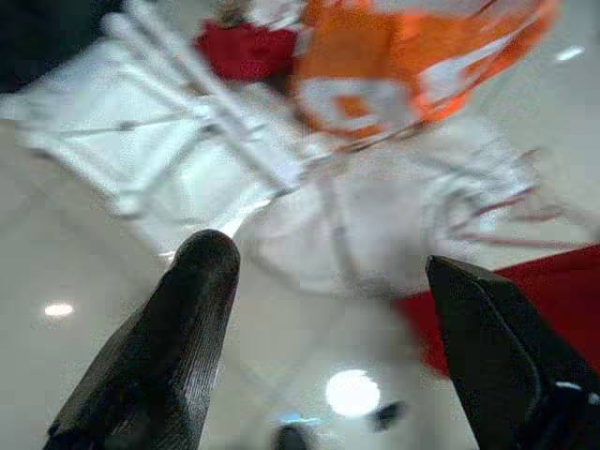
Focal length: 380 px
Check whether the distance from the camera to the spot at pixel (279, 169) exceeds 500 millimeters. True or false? true
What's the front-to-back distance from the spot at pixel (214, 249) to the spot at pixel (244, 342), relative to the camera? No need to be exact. about 573 millimeters
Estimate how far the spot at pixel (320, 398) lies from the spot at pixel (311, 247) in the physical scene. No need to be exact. about 261 millimeters
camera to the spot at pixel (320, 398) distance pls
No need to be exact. about 648 millimeters
